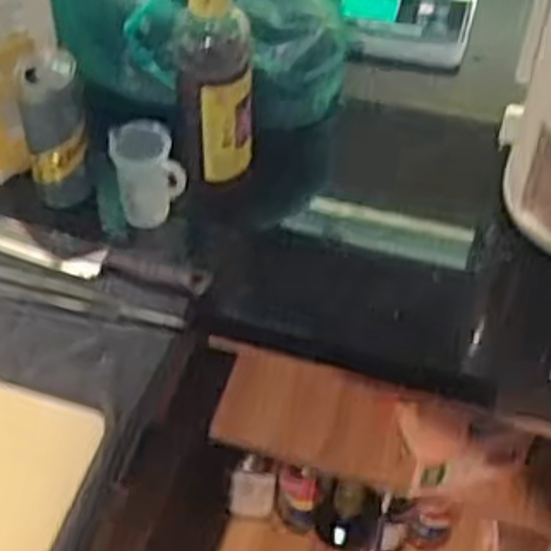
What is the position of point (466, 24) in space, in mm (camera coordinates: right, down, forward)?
(191, -255, 1089)

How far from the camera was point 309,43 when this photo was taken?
3.068 ft

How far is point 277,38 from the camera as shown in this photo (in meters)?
0.923

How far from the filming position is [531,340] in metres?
1.073

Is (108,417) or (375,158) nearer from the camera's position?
(108,417)

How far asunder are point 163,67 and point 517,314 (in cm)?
42.4

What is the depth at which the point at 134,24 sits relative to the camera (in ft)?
3.028

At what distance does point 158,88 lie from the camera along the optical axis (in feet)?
3.129

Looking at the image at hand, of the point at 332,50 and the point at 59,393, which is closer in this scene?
the point at 59,393

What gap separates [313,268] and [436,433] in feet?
0.656

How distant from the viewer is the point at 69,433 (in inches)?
31.27

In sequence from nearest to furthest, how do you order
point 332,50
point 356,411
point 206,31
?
point 206,31, point 332,50, point 356,411

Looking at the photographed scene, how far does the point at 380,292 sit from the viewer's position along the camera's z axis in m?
1.061

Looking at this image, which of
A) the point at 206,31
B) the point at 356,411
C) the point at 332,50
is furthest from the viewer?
the point at 356,411

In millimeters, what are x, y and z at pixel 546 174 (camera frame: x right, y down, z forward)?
(216, -81, 868)

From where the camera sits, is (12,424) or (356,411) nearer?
(12,424)

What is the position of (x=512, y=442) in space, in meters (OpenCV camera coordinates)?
(0.228, 0.162, 1.033)

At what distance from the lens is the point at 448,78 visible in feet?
3.679

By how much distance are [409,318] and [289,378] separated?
136 millimetres

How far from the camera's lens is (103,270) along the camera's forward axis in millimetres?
900

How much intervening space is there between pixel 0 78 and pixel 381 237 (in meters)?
0.649

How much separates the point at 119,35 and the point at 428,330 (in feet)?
1.394

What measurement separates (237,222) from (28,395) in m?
0.271
